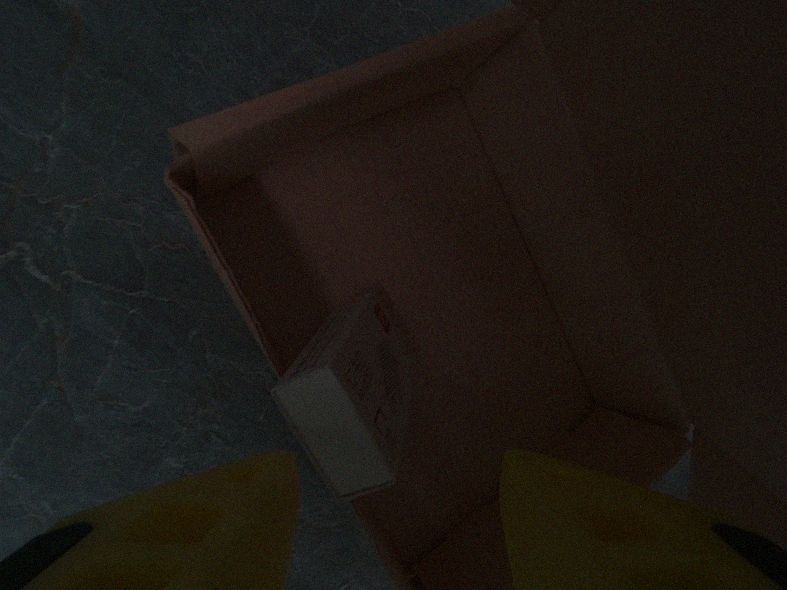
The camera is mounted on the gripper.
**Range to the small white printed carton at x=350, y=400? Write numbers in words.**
Ten centimetres.

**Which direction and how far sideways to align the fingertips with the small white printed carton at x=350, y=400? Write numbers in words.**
Left one centimetre.

